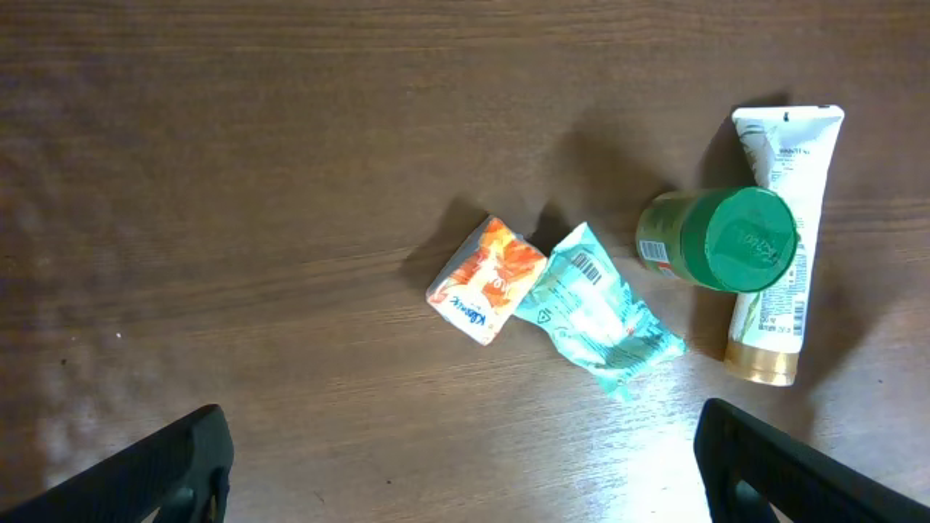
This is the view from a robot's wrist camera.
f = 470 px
left or right: which way must the barcode at (x=650, y=247) shift to be centred horizontally in the frame?
Answer:
left
So, the green round lid at (x=737, y=227) or the orange pack at (x=491, y=270), which would you say is farther from the gripper's fingertips?
Answer:
green round lid
